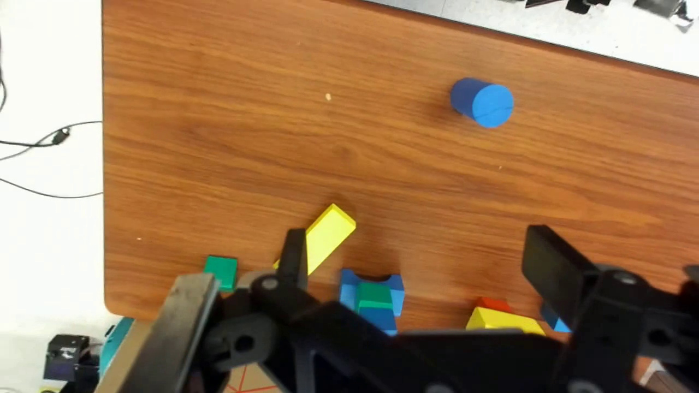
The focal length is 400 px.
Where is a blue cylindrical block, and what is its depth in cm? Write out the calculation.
Pixel: (481, 99)
Opposite edges: (476, 121), (486, 82)
Size in the image = √((486 - 476)² + (121 - 82)²) = 40 px
Real size ≈ 2.8 cm
Distance = focal length · real size / size in the image = 400 · 2.8 / 40 = 28.0 cm
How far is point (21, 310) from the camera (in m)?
1.367
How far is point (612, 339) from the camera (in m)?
0.085
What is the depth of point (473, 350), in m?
0.090
